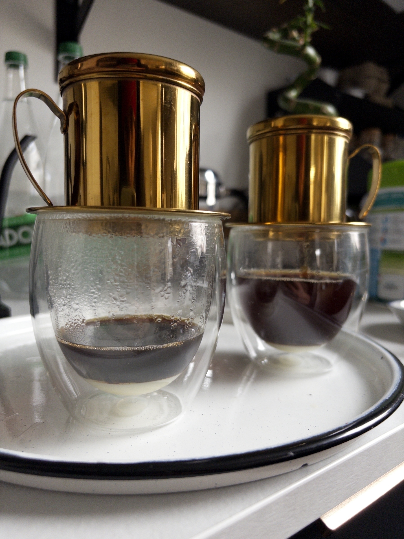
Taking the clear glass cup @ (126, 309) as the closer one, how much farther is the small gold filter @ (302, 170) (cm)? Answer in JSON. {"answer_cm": 5.7}
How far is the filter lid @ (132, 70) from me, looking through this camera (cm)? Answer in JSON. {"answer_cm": 22.6}
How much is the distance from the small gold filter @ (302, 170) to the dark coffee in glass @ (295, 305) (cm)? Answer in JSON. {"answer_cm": 7.8}
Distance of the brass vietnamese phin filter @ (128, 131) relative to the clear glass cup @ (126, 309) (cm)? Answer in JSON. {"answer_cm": 8.1}
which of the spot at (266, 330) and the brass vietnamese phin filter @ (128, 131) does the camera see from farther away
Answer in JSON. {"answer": "spot at (266, 330)"}
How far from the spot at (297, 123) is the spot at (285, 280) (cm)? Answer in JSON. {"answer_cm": 9.0}
